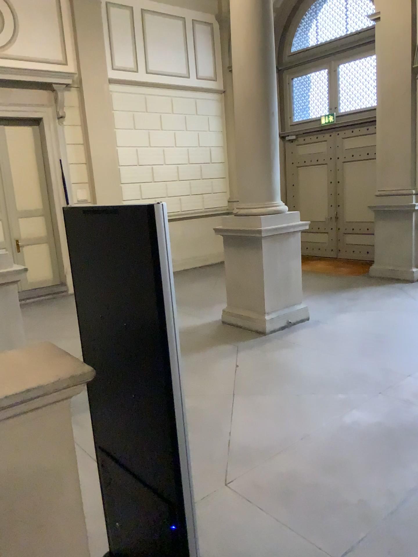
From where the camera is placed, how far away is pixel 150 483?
1869 mm

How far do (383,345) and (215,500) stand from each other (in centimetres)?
290

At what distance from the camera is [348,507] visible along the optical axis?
8.67 feet

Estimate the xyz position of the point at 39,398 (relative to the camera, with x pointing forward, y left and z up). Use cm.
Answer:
(146, 54, -38)

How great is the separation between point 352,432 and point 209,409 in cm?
117

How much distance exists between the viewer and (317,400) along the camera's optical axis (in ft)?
12.8

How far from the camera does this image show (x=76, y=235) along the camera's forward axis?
1972mm

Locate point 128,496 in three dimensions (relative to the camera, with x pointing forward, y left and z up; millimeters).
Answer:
(2047, 360, -970)

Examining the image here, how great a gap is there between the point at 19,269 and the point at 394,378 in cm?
343

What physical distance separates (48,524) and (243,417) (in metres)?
2.31

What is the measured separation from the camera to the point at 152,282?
1570 millimetres

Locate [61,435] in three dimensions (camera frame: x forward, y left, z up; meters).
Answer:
(1.56, 0.50, -0.53)

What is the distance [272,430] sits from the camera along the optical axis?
3.49m

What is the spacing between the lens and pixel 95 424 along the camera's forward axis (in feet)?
7.11

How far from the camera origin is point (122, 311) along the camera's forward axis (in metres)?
1.79

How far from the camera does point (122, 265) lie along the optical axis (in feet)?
5.63

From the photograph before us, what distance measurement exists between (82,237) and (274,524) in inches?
73.9
